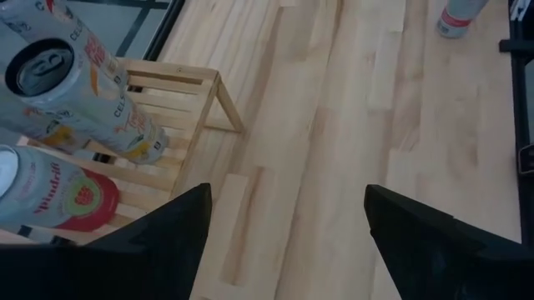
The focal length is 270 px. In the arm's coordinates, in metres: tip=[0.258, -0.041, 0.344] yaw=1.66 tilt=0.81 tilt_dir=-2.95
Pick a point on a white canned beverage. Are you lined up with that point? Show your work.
White canned beverage: at (54, 79)
Going straight down, the gripper lands at: (299, 262)
Offset right in the picture ≈ -0.174 m
Offset up in the picture ≈ 0.106 m
Picture right, in the arm's axes = (cos(yaw), sin(yaw)) = (cos(1.66), sin(1.66)) = (-0.089, 0.996)
Picture up, in the arm's axes = (-sin(yaw), cos(yaw)) = (-0.996, -0.089)
Move = offset right × picture right + offset up × picture up = -0.174 × (-0.089, 0.996) + 0.106 × (-0.996, -0.089) = (-0.090, -0.183) m
Target = tip + move = (0.258, -0.041) + (-0.090, -0.183) = (0.168, -0.224) m
Length of the move = √((-0.090)² + (-0.183)²) = 0.204 m
Lined up (within 0.02 m)? 0.204 ≥ 0.02, so no
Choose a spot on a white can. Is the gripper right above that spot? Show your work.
White can: at (22, 120)
Going straight down, the gripper lands at: (299, 262)
Offset right in the picture ≈ -0.280 m
Offset up in the picture ≈ 0.123 m
Picture right, in the arm's axes = (cos(yaw), sin(yaw)) = (cos(1.66), sin(1.66)) = (-0.089, 0.996)
Picture up, in the arm's axes = (-sin(yaw), cos(yaw)) = (-0.996, -0.089)
Move = offset right × picture right + offset up × picture up = -0.280 × (-0.089, 0.996) + 0.123 × (-0.996, -0.089) = (-0.098, -0.290) m
Target = tip + move = (0.258, -0.041) + (-0.098, -0.290) = (0.160, -0.331) m
Length of the move = √((-0.098)² + (-0.290)²) = 0.306 m
Lined up (within 0.02 m)? 0.306 ≥ 0.02, so no
